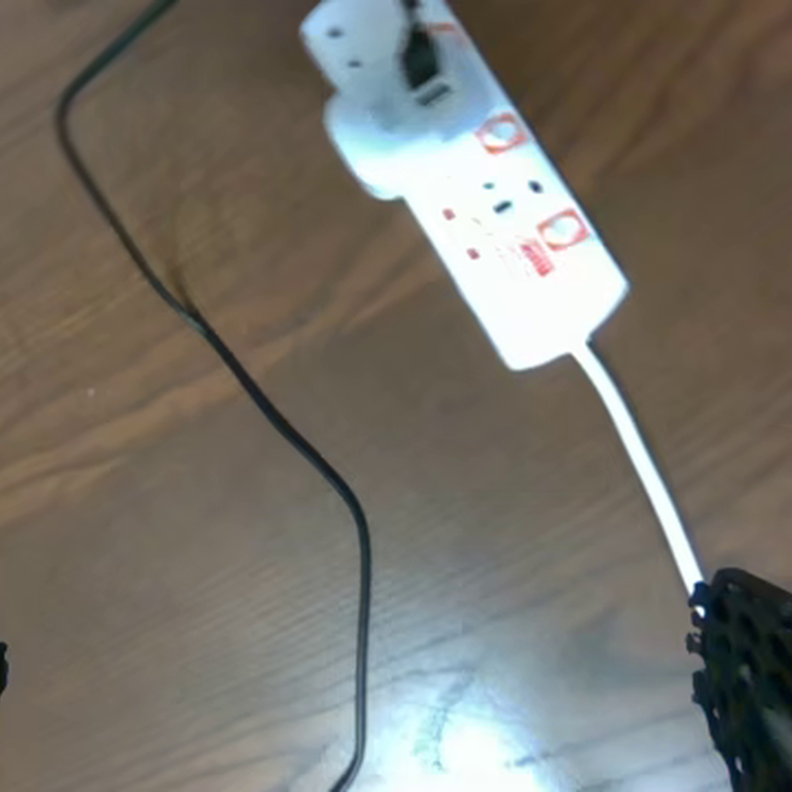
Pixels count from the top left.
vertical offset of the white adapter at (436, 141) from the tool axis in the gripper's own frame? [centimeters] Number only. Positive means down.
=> -4.2
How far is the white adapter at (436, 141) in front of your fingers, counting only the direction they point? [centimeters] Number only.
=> 25.3
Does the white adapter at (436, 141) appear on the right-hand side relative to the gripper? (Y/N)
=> Y
